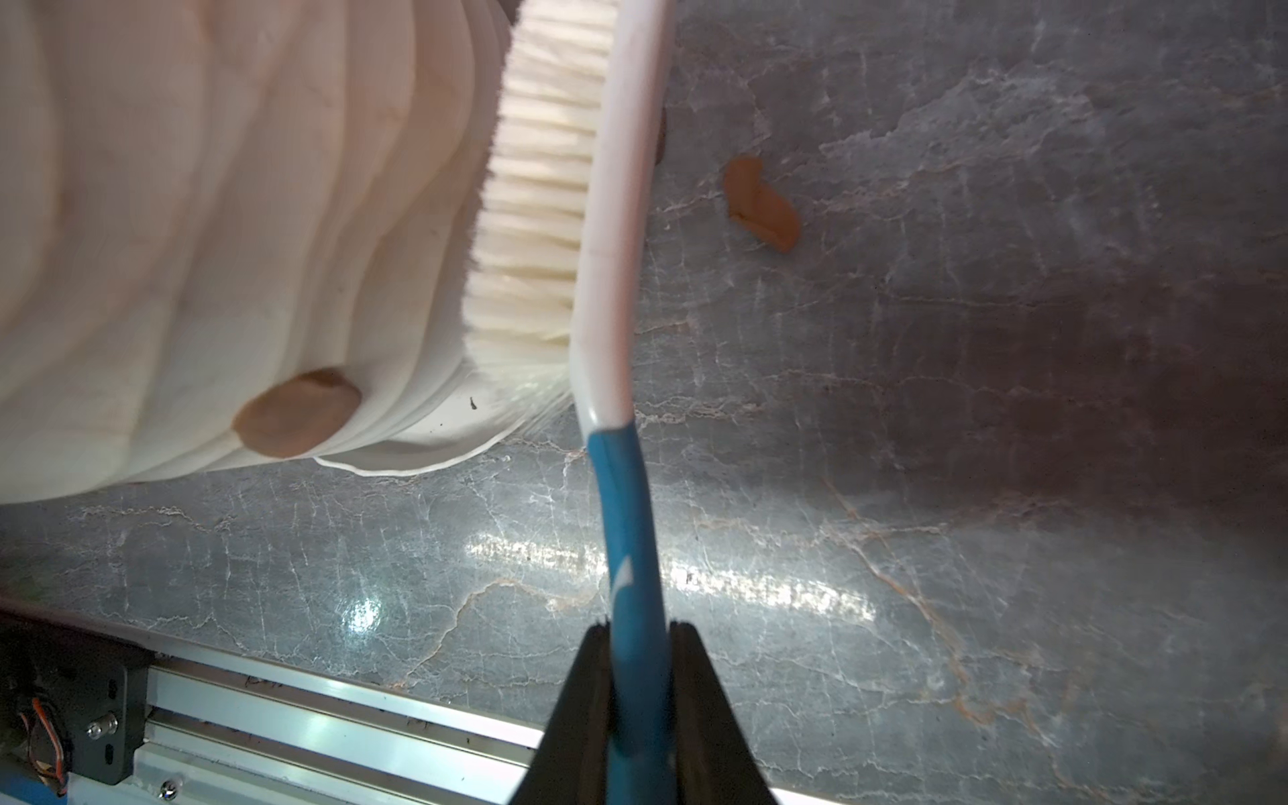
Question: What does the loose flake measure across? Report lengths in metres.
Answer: 0.020 metres

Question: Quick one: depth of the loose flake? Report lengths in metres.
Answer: 0.192 metres

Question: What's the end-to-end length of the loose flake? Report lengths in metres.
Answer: 0.045 metres

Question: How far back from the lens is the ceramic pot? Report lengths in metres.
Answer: 0.076 metres

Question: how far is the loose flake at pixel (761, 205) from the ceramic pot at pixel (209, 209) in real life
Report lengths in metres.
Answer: 0.177 metres

